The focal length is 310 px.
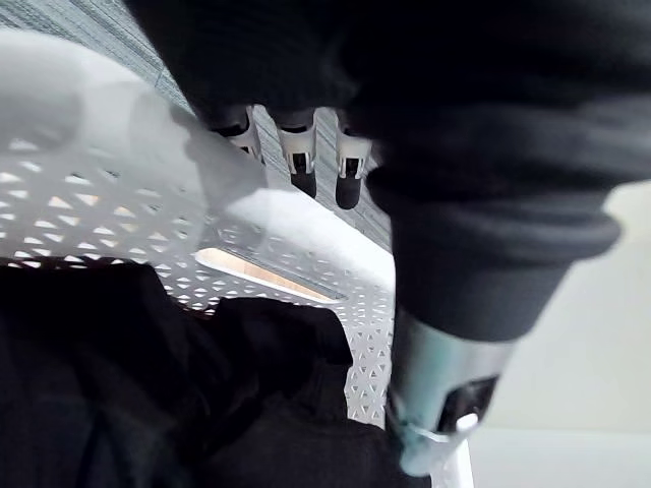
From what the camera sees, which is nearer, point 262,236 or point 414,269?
point 414,269

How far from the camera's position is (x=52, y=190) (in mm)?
87

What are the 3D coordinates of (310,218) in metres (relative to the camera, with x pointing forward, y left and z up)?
(0.124, 0.009, 0.015)

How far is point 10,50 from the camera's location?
2.32 inches

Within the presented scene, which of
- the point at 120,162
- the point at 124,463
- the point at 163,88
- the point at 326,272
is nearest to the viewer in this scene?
the point at 120,162

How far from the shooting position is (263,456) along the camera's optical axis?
126mm

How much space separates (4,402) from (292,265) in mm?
107

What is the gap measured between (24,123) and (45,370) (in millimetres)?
89

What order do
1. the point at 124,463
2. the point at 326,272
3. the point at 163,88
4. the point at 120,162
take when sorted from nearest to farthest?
the point at 120,162 < the point at 124,463 < the point at 326,272 < the point at 163,88

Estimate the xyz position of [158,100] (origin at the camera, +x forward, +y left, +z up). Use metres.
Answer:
(0.077, 0.044, 0.039)

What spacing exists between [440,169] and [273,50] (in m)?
0.040

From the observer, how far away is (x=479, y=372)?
71 millimetres

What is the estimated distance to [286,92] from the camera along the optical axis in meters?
0.073

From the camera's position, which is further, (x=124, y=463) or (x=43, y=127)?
(x=124, y=463)

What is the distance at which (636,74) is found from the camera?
37mm

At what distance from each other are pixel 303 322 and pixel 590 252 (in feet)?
0.481

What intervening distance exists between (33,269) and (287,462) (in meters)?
0.129

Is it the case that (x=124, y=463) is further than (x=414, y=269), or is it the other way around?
(x=124, y=463)

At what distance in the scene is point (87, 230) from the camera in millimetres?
112

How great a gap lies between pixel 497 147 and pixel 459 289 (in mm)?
26

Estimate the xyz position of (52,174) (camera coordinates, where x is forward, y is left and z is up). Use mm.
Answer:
(81, 74, 21)

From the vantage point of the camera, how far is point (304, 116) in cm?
11.9

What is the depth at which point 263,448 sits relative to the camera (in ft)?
0.421
